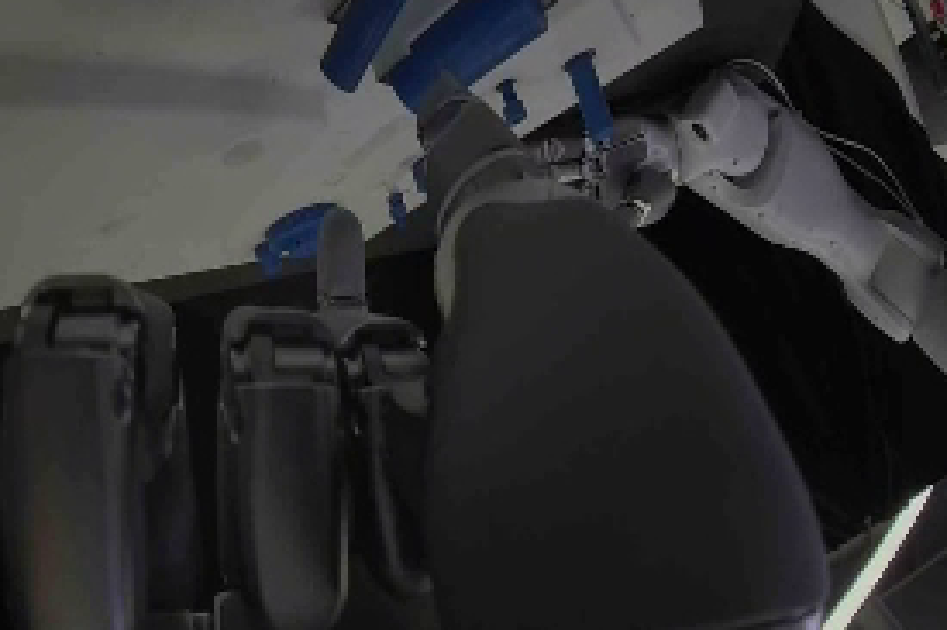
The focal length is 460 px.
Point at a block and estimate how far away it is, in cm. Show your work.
Position in the image: (473, 43)
Edges: (446, 11), (493, 70)
Size in pixels = sqrt((493 - 446)^2 + (70 - 11)^2) = 75 px
Actual size: about 2.4 cm
Distance = focal length * actual size / size in pixels = 460 * 2.4 / 75 = 14.7 cm
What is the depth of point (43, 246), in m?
0.167
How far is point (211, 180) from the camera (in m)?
0.211
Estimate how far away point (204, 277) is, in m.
0.390
